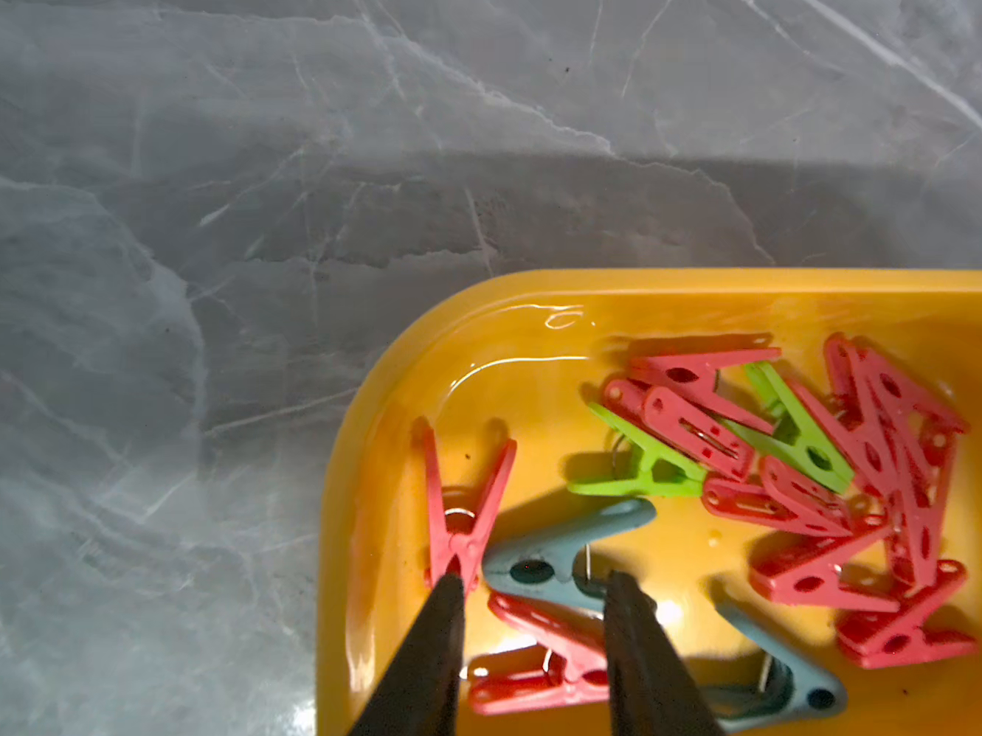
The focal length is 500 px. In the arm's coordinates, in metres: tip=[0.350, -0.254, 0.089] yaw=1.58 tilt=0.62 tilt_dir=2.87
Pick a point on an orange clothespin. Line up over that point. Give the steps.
Orange clothespin: pixel (455, 547)
Where the gripper would land: (503, 512)
Gap right in the image ~ -0.015 m
Gap up in the image ~ -0.009 m
Image right, in the arm's axes = (cos(yaw), sin(yaw)) = (cos(1.58), sin(1.58)) = (-0.009, 1.000)
Image up, in the arm's axes = (-sin(yaw), cos(yaw)) = (-1.000, -0.009)
Move = gap right * image right + gap up * image up = -0.015 * (-0.009, 1.000) + (-0.009) * (-1.000, -0.009) = (0.009, -0.015) m
New position = tip + move = (0.350, -0.254) + (0.009, -0.015) = (0.359, -0.269) m
Distance to move = sqrt(0.009**2 + (-0.015)**2) = 0.017 m
Lined up before moving (within 0.02 m)? 0.017 < 0.02, so yes
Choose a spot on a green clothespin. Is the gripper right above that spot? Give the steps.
Green clothespin: pixel (799, 442)
Where the gripper would land: (503, 512)
Gap right in the image ~ 0.106 m
Gap up in the image ~ 0.018 m
Image right, in the arm's axes = (cos(yaw), sin(yaw)) = (cos(1.58), sin(1.58)) = (-0.009, 1.000)
Image up, in the arm's axes = (-sin(yaw), cos(yaw)) = (-1.000, -0.009)
Move = gap right * image right + gap up * image up = 0.106 * (-0.009, 1.000) + 0.018 * (-1.000, -0.009) = (-0.019, 0.106) m
New position = tip + move = (0.350, -0.254) + (-0.019, 0.106) = (0.331, -0.148) m
Distance to move = sqrt((-0.019)**2 + 0.106**2) = 0.108 m
Lined up (within 0.02 m)? 0.108 >= 0.02, so no
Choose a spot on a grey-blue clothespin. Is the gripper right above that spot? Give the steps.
Grey-blue clothespin: pixel (529, 566)
Where the gripper would land: (503, 512)
Gap right in the image ~ 0.009 m
Gap up in the image ~ -0.017 m
Image right, in the arm's axes = (cos(yaw), sin(yaw)) = (cos(1.58), sin(1.58)) = (-0.009, 1.000)
Image up, in the arm's axes = (-sin(yaw), cos(yaw)) = (-1.000, -0.009)
Move = gap right * image right + gap up * image up = 0.009 * (-0.009, 1.000) + (-0.017) * (-1.000, -0.009) = (0.017, 0.009) m
New position = tip + move = (0.350, -0.254) + (0.017, 0.009) = (0.367, -0.245) m
Distance to move = sqrt(0.017**2 + 0.009**2) = 0.019 m
Lined up (within 0.02 m)? 0.019 < 0.02, so yes
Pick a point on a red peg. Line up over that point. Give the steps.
Red peg: pixel (878, 639)
Where the gripper would land: (503, 512)
Gap right in the image ~ 0.138 m
Gap up in the image ~ -0.048 m
Image right, in the arm's axes = (cos(yaw), sin(yaw)) = (cos(1.58), sin(1.58)) = (-0.009, 1.000)
Image up, in the arm's axes = (-sin(yaw), cos(yaw)) = (-1.000, -0.009)
Move = gap right * image right + gap up * image up = 0.138 * (-0.009, 1.000) + (-0.048) * (-1.000, -0.009) = (0.047, 0.138) m
New position = tip + move = (0.350, -0.254) + (0.047, 0.138) = (0.397, -0.116) m
Distance to move = sqrt(0.047**2 + 0.138**2) = 0.146 m
Lined up before moving (within 0.02 m)? 0.146 >= 0.02, so no
